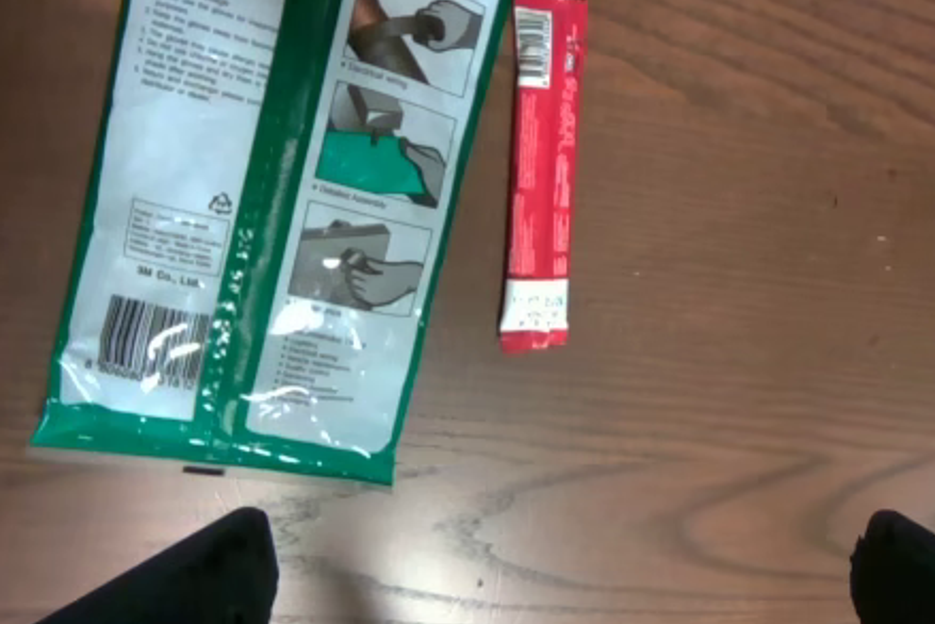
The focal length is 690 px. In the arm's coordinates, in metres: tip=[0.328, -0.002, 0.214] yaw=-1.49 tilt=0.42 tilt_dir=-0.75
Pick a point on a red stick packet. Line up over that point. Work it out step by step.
Red stick packet: at (550, 11)
Going straight down, the gripper lands at: (400, 298)
Gap right in the picture: about 0.066 m
Gap up in the picture: about 0.120 m
Picture right, in the arm's axes = (cos(yaw), sin(yaw)) = (cos(-1.49), sin(-1.49)) = (0.081, -0.997)
Picture up, in the arm's axes = (-sin(yaw), cos(yaw)) = (0.997, 0.081)
Move = gap right * picture right + gap up * picture up = 0.066 * (0.081, -0.997) + 0.120 * (0.997, 0.081) = (0.125, -0.056) m
Goal = tip + move = (0.328, -0.002) + (0.125, -0.056) = (0.453, -0.058) m
Distance to move = sqrt(0.125^2 + (-0.056)^2) = 0.137 m
Already lined up (within 0.02 m)? 0.137 >= 0.02, so no
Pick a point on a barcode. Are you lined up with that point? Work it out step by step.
Barcode: at (154, 335)
Going straight down, the gripper lands at: (400, 298)
Gap right in the picture: about -0.093 m
Gap up in the picture: about -0.012 m
Picture right, in the arm's axes = (cos(yaw), sin(yaw)) = (cos(-1.49), sin(-1.49)) = (0.081, -0.997)
Picture up, in the arm's axes = (-sin(yaw), cos(yaw)) = (0.997, 0.081)
Move = gap right * picture right + gap up * picture up = -0.093 * (0.081, -0.997) + (-0.012) * (0.997, 0.081) = (-0.019, 0.092) m
Goal = tip + move = (0.328, -0.002) + (-0.019, 0.092) = (0.309, 0.090) m
Distance to move = sqrt((-0.019)^2 + 0.092^2) = 0.094 m
Lined up (within 0.02 m)? 0.094 >= 0.02, so no
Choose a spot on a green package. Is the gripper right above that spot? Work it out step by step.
Green package: at (305, 54)
Going straight down, the gripper lands at: (400, 298)
Gap right in the picture: about -0.032 m
Gap up in the picture: about 0.095 m
Picture right, in the arm's axes = (cos(yaw), sin(yaw)) = (cos(-1.49), sin(-1.49)) = (0.081, -0.997)
Picture up, in the arm's axes = (-sin(yaw), cos(yaw)) = (0.997, 0.081)
Move = gap right * picture right + gap up * picture up = -0.032 * (0.081, -0.997) + 0.095 * (0.997, 0.081) = (0.092, 0.040) m
Goal = tip + move = (0.328, -0.002) + (0.092, 0.040) = (0.420, 0.038) m
Distance to move = sqrt(0.092^2 + 0.040^2) = 0.100 m
Lined up (within 0.02 m)? 0.100 >= 0.02, so no
